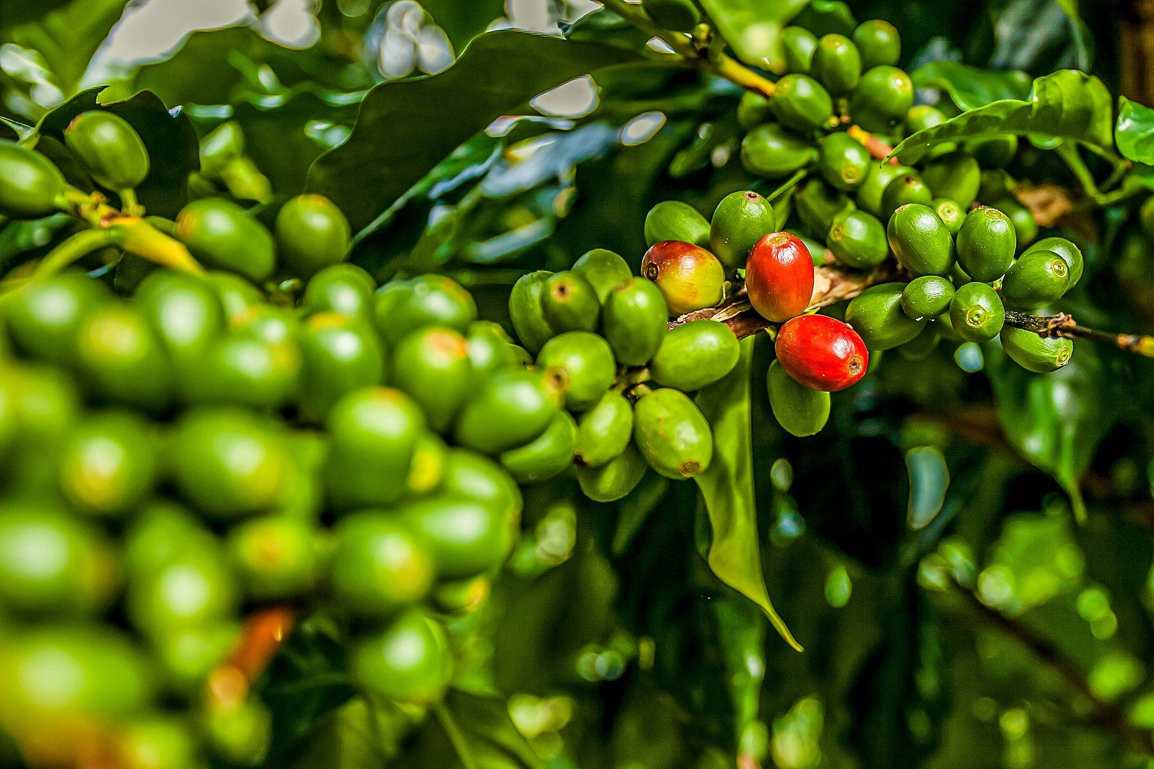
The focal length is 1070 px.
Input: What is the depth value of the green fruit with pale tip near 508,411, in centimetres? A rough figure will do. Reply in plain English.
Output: 14 centimetres or so.
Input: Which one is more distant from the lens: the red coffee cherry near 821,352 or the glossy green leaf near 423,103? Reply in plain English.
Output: The glossy green leaf is the farther one.
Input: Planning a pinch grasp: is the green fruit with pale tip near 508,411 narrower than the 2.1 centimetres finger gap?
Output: yes
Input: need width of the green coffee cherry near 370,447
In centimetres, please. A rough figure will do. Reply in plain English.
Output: Around 1 centimetre, I'd say.
